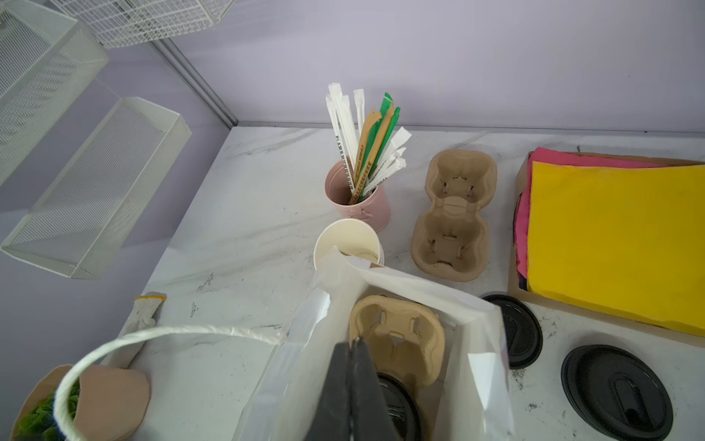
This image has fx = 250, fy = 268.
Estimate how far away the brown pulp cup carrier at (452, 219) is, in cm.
40.7
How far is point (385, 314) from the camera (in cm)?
31.5
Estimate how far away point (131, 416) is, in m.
0.429
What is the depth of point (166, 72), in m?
0.611
